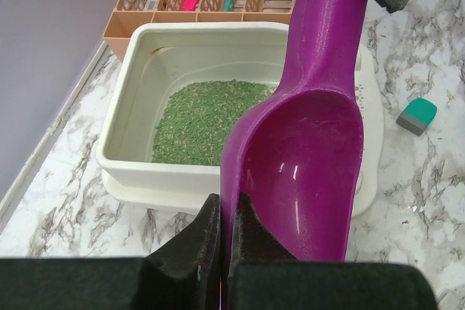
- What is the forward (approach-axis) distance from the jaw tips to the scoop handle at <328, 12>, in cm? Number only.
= 3.0
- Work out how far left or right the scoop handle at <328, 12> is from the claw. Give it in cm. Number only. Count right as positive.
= 3.6
